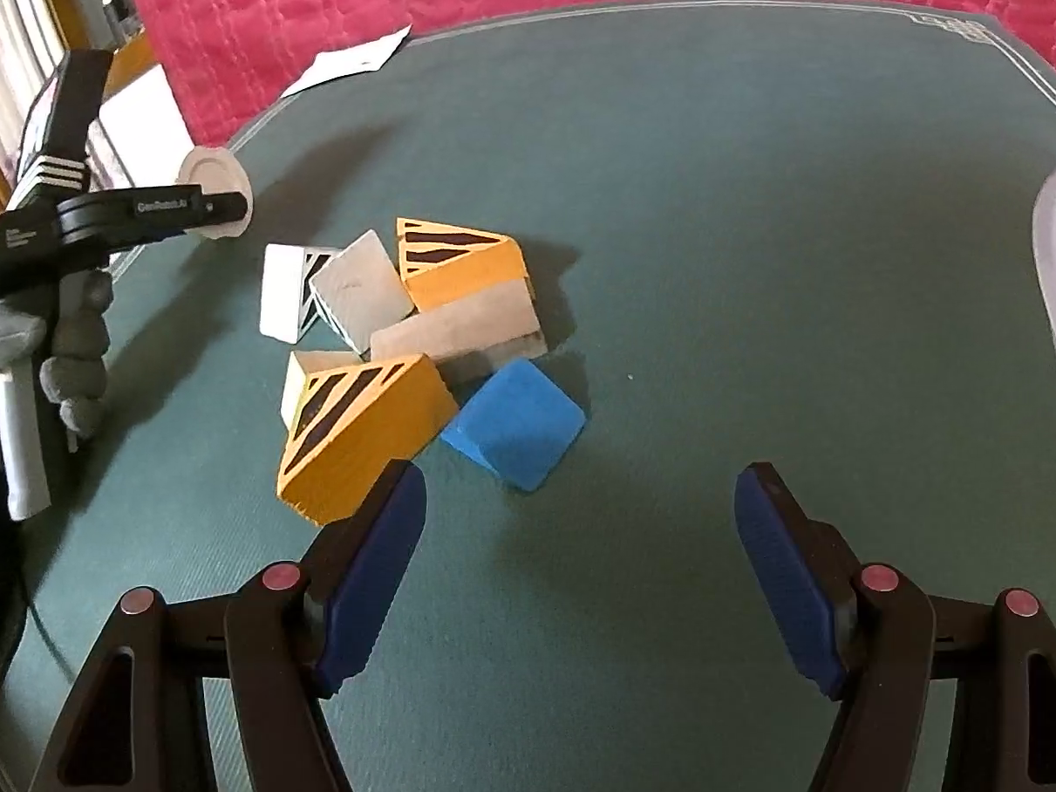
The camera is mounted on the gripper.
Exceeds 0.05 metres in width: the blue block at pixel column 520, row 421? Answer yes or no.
no

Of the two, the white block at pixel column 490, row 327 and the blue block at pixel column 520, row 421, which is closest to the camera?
the blue block

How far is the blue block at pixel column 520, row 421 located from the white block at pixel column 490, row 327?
0.039 metres

